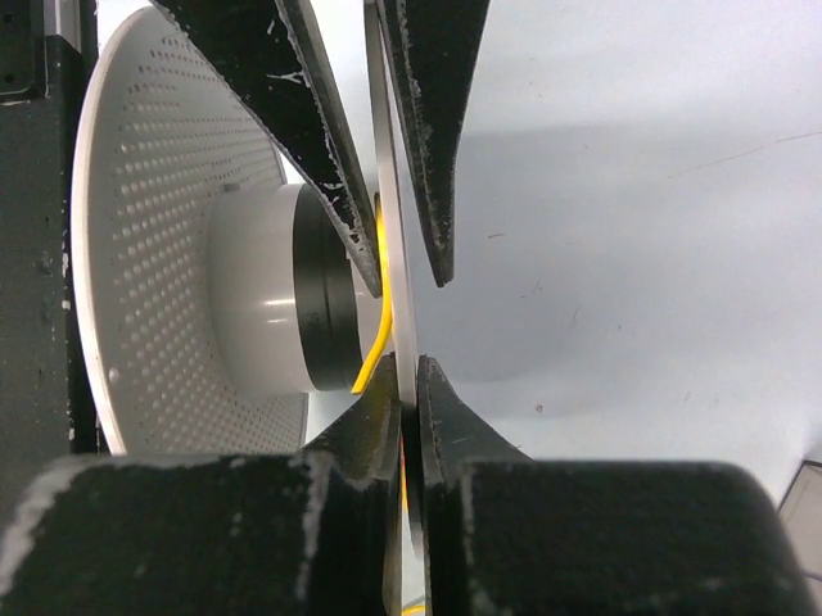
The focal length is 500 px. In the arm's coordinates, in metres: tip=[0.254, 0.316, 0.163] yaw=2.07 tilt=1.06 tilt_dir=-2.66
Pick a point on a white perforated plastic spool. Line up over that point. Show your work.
White perforated plastic spool: at (167, 137)
Spot straight below the gripper: (412, 367)
Offset right in the image ≈ -0.068 m
Offset up in the image ≈ 0.063 m
Image right, in the arm's axes = (cos(yaw), sin(yaw)) = (cos(2.07), sin(2.07)) = (-0.479, 0.878)
Image up, in the arm's axes = (-sin(yaw), cos(yaw)) = (-0.878, -0.479)
Move = offset right × image right + offset up × image up = -0.068 × (-0.479, 0.878) + 0.063 × (-0.878, -0.479) = (-0.023, -0.090) m
Target = tip + move = (0.254, 0.316) + (-0.023, -0.090) = (0.231, 0.226) m
Distance to move = √((-0.023)² + (-0.090)²) = 0.093 m
Lined up before moving (within 0.02 m)? 0.093 ≥ 0.02, so no
